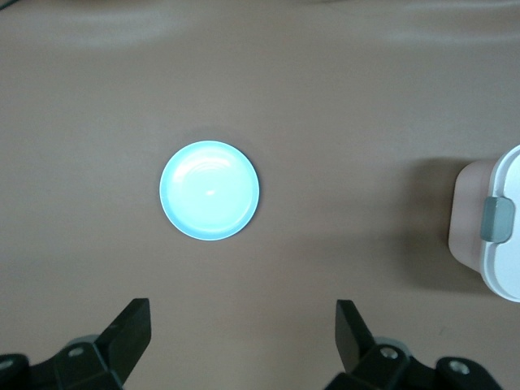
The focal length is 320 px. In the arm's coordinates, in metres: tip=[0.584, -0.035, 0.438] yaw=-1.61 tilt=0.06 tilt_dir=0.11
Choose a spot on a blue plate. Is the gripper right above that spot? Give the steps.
Blue plate: at (210, 191)
Where the gripper would land: (259, 224)
Error right in the image ≈ -0.092 m
Error up in the image ≈ 0.064 m
Image right, in the arm's axes = (cos(yaw), sin(yaw)) = (cos(-1.61), sin(-1.61)) = (-0.039, -0.999)
Image up, in the arm's axes = (-sin(yaw), cos(yaw)) = (0.999, -0.039)
Move = error right * image right + error up * image up = -0.092 * (-0.039, -0.999) + 0.064 * (0.999, -0.039) = (0.068, 0.089) m
Target = tip + move = (0.584, -0.035) + (0.068, 0.089) = (0.652, 0.054) m
Length of the move = sqrt(0.068^2 + 0.089^2) = 0.112 m
Lined up (within 0.02 m)? 0.112 >= 0.02, so no
